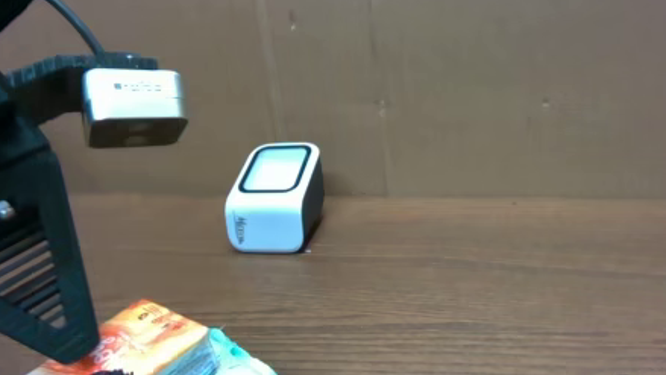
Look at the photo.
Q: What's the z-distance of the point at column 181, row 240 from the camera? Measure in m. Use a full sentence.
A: Relative to the camera, the point at column 181, row 240 sits at a depth of 0.607 meters.
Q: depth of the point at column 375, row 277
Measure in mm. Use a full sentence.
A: The distance between the lens and the point at column 375, row 277 is 470 millimeters.
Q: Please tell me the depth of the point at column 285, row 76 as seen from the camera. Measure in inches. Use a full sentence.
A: The point at column 285, row 76 has a depth from the camera of 25.1 inches.
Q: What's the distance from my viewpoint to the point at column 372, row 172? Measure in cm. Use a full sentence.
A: The distance from the camera to the point at column 372, row 172 is 64.6 centimeters.
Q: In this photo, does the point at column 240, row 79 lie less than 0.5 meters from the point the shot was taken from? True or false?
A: False
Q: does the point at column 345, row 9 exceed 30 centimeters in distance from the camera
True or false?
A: True
